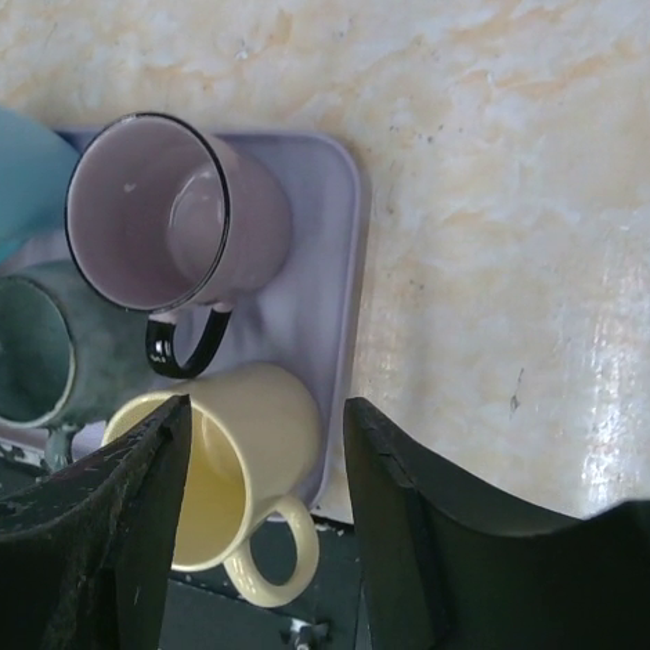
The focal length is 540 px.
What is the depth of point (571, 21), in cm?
25.1
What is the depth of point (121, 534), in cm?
7.9
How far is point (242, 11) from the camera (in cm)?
30.9
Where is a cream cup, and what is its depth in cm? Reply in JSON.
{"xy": [253, 443], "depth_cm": 23.4}
